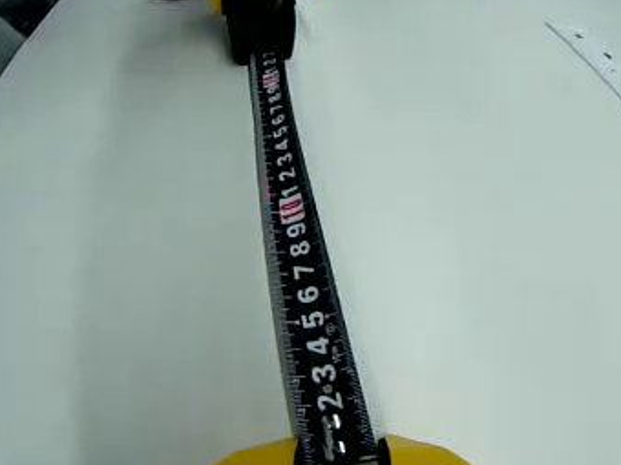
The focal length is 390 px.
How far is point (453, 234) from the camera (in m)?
0.170
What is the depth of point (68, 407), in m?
0.127
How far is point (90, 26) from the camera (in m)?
0.292
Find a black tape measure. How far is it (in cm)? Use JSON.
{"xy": [335, 436], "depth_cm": 11.3}
